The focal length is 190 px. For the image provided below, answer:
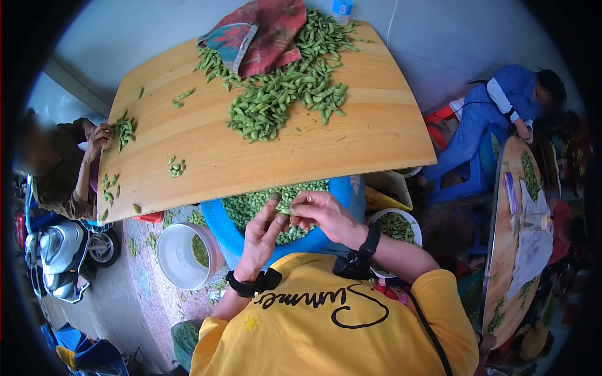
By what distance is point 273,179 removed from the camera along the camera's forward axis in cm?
37.2

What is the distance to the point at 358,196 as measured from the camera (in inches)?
22.87

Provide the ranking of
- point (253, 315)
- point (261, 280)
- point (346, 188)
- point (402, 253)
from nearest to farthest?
point (253, 315) < point (402, 253) < point (261, 280) < point (346, 188)

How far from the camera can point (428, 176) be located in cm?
108.6

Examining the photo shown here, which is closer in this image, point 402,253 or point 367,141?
point 402,253

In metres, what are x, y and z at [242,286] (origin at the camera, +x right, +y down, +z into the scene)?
(-0.110, 0.147, 0.303)

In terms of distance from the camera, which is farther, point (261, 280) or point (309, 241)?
point (309, 241)

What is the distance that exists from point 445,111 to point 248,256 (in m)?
1.438

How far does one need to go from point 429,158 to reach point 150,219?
148.3cm

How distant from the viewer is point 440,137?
111.0cm

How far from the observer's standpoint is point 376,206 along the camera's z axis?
907 mm

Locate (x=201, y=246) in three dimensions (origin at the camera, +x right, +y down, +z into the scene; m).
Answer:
(-0.625, 0.264, 1.015)

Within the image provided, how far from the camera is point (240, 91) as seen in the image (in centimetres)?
37.6

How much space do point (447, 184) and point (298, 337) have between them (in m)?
1.611

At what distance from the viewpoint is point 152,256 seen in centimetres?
95.9

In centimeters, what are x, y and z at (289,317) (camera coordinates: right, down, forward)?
(-1.8, 12.9, 18.8)

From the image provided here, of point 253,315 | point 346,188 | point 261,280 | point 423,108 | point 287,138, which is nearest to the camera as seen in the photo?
point 253,315

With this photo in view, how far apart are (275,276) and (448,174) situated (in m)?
1.492

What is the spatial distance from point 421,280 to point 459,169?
1.474m

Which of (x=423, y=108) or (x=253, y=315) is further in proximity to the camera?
(x=423, y=108)

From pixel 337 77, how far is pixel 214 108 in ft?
1.019

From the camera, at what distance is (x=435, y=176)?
1.067 meters

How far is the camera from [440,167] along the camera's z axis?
3.271ft
